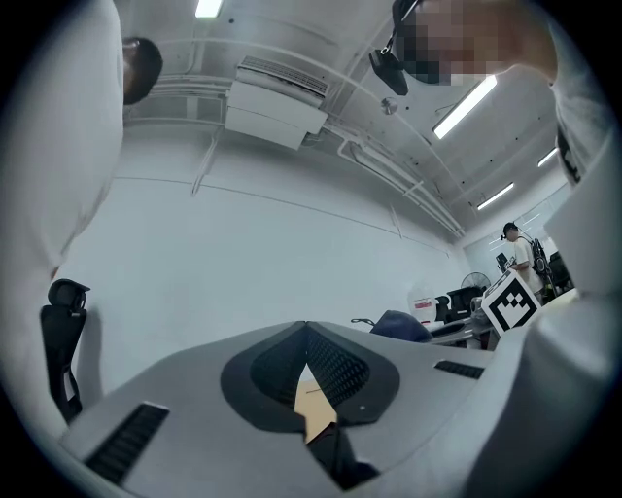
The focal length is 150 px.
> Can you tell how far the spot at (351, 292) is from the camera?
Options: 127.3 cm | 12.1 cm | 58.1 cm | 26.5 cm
127.3 cm
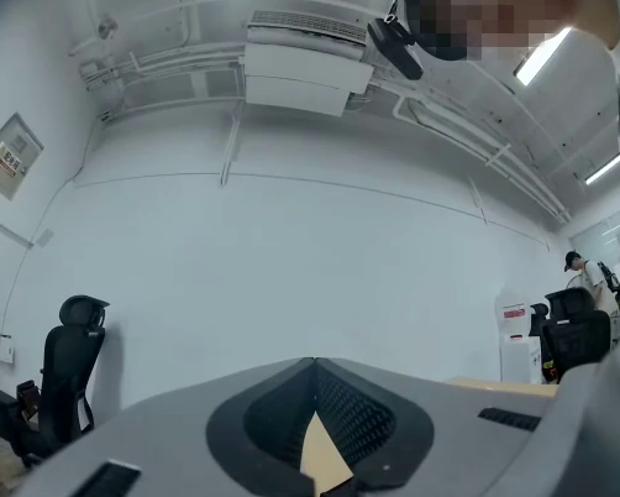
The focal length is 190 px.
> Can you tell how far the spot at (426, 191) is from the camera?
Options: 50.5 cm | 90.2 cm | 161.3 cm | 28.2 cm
161.3 cm
